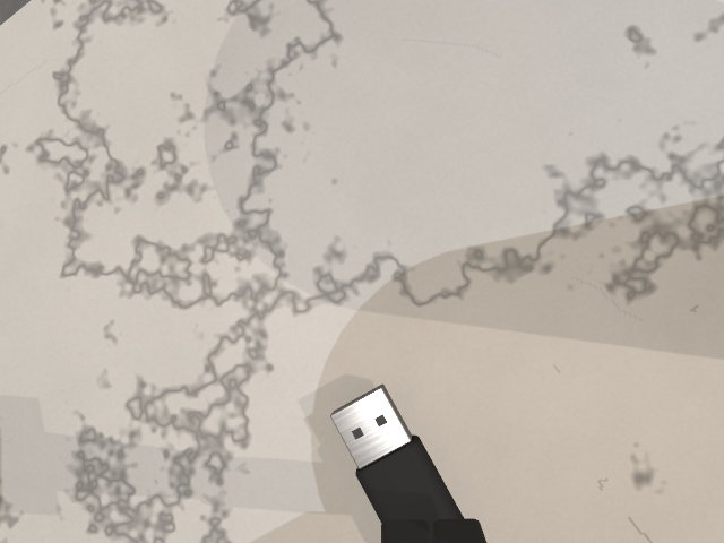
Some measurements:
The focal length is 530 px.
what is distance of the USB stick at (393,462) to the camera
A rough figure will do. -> about 101 millimetres
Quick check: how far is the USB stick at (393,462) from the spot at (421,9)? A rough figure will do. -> about 94 millimetres
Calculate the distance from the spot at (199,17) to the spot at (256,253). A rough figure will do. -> about 56 millimetres
